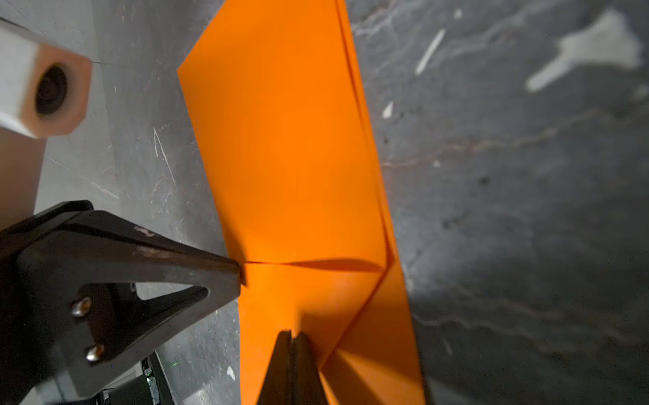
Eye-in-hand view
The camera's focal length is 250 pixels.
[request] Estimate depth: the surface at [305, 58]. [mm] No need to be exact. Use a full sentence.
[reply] From the viewpoint of this photo, the surface at [305, 58] is 75 mm away.
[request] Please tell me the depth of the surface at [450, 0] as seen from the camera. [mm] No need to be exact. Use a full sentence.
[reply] The camera is separated from the surface at [450, 0] by 51 mm.
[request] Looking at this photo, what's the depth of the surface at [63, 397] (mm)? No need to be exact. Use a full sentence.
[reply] Relative to the camera, the surface at [63, 397] sits at a depth of 93 mm.
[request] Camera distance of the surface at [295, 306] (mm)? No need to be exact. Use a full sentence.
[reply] From the viewpoint of this photo, the surface at [295, 306] is 96 mm away.
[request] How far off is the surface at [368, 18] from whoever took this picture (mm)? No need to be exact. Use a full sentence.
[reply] The surface at [368, 18] sits 62 mm from the camera.
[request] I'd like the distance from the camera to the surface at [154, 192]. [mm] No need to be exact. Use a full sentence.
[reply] The camera sees the surface at [154, 192] at a depth of 238 mm.
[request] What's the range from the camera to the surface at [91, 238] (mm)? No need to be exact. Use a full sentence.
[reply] The depth of the surface at [91, 238] is 95 mm.
